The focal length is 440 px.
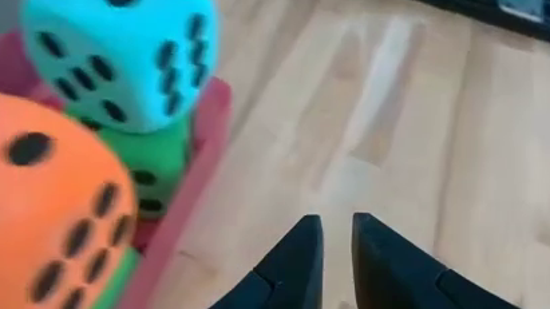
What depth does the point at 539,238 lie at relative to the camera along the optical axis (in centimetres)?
34.6

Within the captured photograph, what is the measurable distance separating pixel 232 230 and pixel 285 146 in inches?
3.71

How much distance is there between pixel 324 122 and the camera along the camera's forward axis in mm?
407

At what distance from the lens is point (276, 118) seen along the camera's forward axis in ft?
1.33

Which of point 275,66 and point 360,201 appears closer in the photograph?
point 360,201

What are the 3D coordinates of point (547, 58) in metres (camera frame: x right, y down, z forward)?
(0.325, -0.115, 0.498)

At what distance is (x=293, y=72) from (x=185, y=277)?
9.17 inches

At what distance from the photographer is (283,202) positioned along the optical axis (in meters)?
0.35

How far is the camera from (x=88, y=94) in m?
0.26

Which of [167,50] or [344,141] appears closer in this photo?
[167,50]

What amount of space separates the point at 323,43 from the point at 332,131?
0.416 feet

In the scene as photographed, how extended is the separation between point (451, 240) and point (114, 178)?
264 millimetres

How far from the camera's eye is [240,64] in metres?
0.45

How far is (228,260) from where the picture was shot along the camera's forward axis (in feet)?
1.04

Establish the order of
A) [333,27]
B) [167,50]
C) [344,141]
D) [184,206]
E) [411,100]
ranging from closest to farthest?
[167,50], [184,206], [344,141], [411,100], [333,27]

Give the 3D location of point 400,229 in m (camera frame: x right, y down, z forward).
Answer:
(0.101, 0.060, 0.343)

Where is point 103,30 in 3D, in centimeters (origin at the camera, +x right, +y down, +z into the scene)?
(-8.3, -6.1, 22.0)

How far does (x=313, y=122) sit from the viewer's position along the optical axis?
406mm

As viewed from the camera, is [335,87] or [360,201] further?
[335,87]

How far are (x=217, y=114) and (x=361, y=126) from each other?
148 millimetres

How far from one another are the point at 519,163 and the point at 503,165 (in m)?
0.02

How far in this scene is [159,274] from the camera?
30.2 cm

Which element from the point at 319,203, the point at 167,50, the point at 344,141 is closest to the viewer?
the point at 167,50
